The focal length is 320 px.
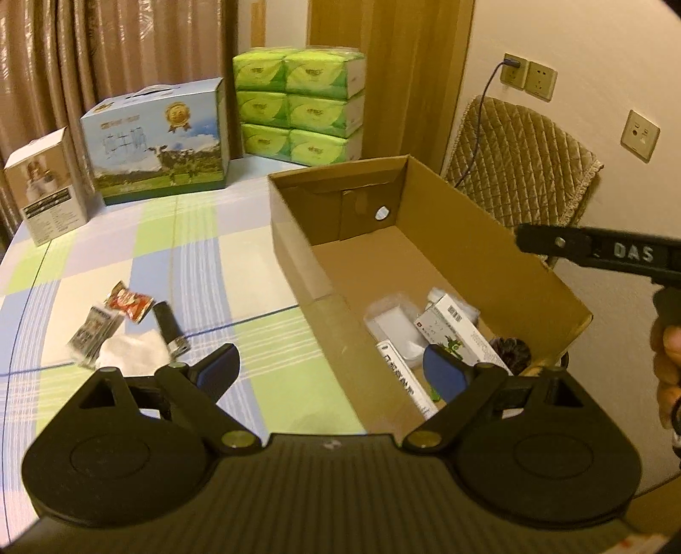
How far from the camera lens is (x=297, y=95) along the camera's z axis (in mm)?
567

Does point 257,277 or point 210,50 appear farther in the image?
point 210,50

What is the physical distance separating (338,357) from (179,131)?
48.2 cm

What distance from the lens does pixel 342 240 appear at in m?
0.499

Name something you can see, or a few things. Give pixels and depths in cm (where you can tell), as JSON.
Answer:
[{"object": "clear plastic case", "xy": [394, 326]}, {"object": "small white box", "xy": [45, 188]}, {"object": "red packet", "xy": [128, 302], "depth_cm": 36.3}, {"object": "open cardboard box", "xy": [477, 256], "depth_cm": 37.9}, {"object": "quilted chair", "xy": [519, 166], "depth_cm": 68.4}, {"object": "cow-print carton", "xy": [158, 141], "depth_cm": 49.1}]

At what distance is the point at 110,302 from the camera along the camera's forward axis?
0.357 metres

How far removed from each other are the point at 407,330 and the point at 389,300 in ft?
0.230

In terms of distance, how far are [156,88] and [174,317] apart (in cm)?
46.0

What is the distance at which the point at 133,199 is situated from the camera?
55.4 cm

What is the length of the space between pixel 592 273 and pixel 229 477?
891 mm

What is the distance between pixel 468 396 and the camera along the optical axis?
77mm

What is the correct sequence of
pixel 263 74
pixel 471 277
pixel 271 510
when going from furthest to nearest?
pixel 263 74 → pixel 471 277 → pixel 271 510

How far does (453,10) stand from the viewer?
627 millimetres

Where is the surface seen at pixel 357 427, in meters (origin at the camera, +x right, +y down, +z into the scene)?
(0.025, 0.157, 0.292)

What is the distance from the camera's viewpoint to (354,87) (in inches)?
21.35

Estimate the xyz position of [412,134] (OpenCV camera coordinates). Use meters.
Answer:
(0.242, -0.415, 0.881)

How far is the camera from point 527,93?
63.1 centimetres

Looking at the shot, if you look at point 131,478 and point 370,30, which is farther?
point 370,30
